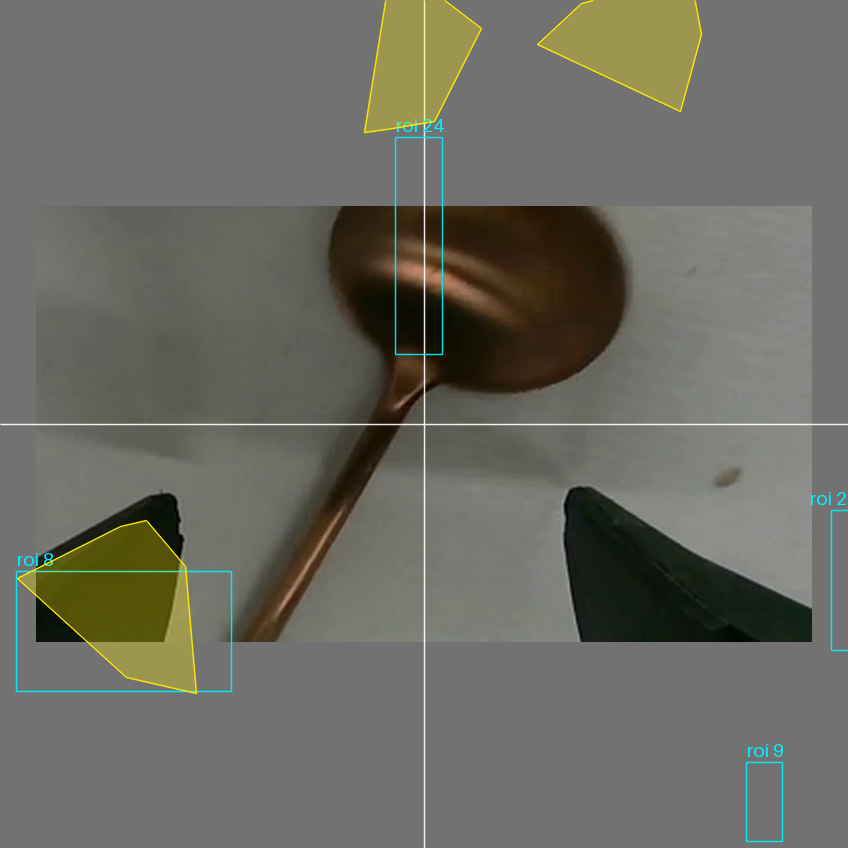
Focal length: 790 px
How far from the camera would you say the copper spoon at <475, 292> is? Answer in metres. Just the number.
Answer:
0.131
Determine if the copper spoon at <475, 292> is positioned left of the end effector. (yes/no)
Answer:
no
